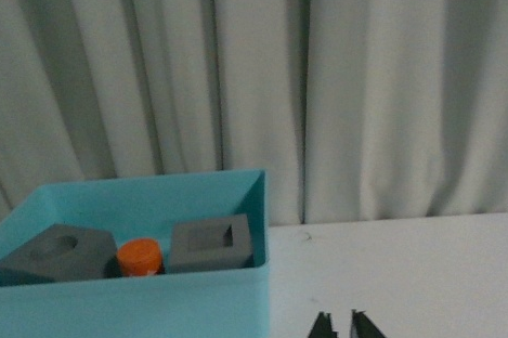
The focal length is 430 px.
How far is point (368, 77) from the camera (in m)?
0.533
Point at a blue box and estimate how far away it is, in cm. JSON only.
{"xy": [217, 307], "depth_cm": 42.5}
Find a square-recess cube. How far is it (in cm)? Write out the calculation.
Position in the image: (212, 244)
Endpoints: (171, 246), (250, 240)
Size in pixels = sqrt((250 - 171)^2 + (246 - 240)^2) = 79 px
True size: about 8.7 cm
Depth = focal length * true size / size in pixels = 430 * 8.7 / 79 = 47.4 cm
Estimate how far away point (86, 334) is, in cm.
43.7
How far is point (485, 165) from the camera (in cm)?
62.5
